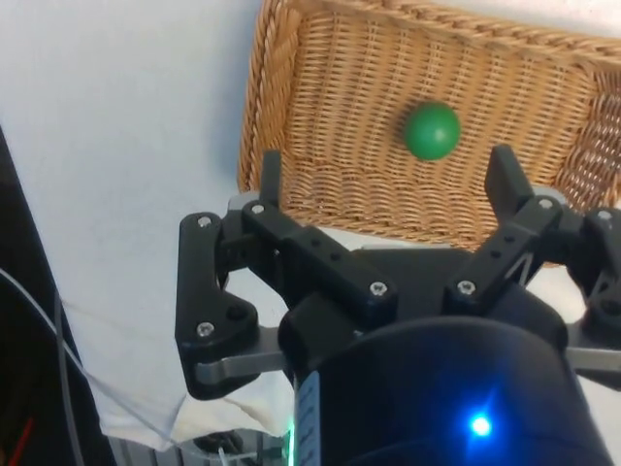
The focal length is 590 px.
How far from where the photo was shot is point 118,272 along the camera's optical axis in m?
0.64

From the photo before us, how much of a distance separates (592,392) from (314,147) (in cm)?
47.0

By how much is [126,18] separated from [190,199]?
0.566 ft

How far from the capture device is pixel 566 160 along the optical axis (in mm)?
500

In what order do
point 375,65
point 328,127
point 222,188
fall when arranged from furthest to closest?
point 222,188 > point 328,127 > point 375,65

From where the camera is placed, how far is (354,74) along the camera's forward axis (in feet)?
1.50

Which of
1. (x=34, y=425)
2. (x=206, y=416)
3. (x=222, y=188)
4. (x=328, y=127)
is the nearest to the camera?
(x=328, y=127)

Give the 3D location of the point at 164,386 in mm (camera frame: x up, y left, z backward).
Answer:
(-187, 192, -773)

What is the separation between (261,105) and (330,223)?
0.12 metres

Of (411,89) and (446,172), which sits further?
(446,172)

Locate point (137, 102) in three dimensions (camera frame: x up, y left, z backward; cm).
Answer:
(11.8, 14.6, -49.7)

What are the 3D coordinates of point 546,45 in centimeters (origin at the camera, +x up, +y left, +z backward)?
(13.0, -15.4, -39.0)

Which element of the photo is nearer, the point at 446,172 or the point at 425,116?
the point at 425,116

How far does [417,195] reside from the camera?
521 millimetres

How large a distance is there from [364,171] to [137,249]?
10.00 inches

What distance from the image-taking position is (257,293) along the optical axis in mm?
640

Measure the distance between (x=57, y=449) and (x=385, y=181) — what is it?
0.85 metres

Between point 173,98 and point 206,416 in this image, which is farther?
point 206,416

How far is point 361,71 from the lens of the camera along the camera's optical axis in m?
0.46

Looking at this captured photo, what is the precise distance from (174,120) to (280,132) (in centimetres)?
9.5

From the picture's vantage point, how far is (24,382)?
3.136 ft

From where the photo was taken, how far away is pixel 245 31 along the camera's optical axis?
1.480 feet

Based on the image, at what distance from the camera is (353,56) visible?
1.476 feet
